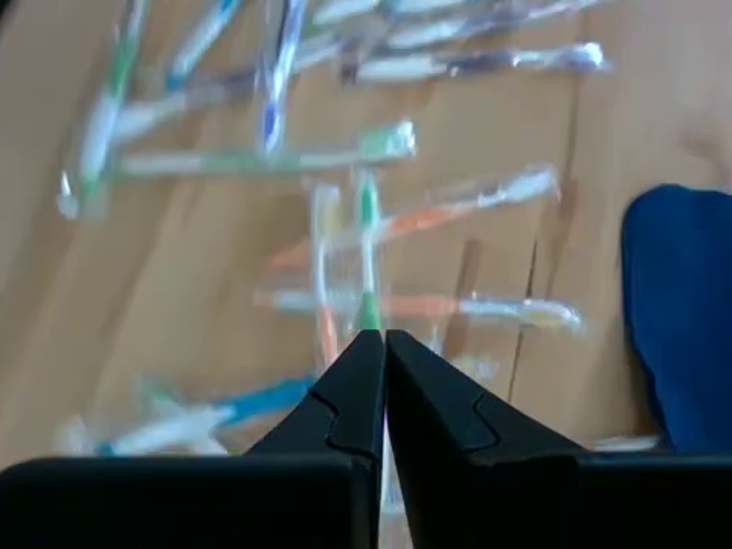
[request] From where this photo was taken, how far away is pixel (208, 139)? In cm, please.
[reply] Approximately 29.8cm
[request] distance from camera to pixel (229, 275)? In cm, please.
[reply] Approximately 28.3cm
[request] Is the distance from the camera to pixel (188, 282) smaller than the distance from the camera to pixel (548, 209)? Write 1 for yes and 0 for no.
[reply] 1
[request] Could you estimate how far pixel (38, 421) is from the camera? In cm, please.
[reply] Approximately 25.0cm
[request] Pixel (683, 266): more than 40cm from the lens or not? Write 1 for yes and 0 for no.
[reply] 0
[request] What distance separates pixel (683, 266) from pixel (38, 421)? In cm, please.
[reply] Approximately 39.2cm
[request] camera to pixel (369, 465) distance pls
In cm, please.
[reply] Approximately 5.7cm
